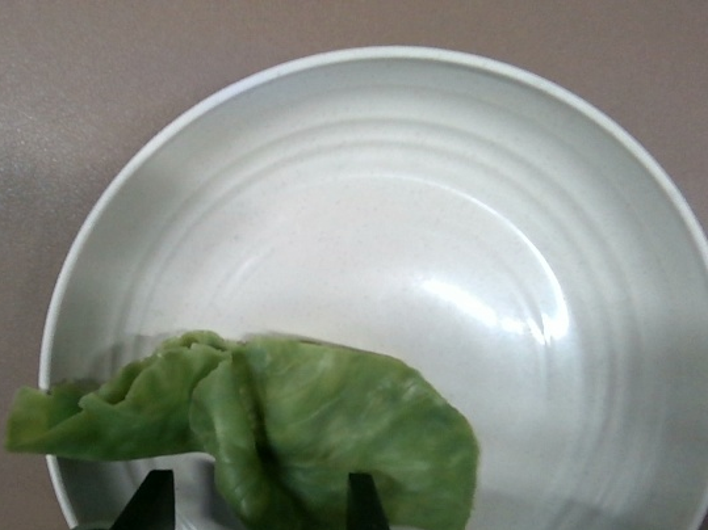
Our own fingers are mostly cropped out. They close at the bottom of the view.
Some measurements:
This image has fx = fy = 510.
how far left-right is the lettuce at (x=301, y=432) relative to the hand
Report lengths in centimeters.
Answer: 1.3 centimeters right, more or less.
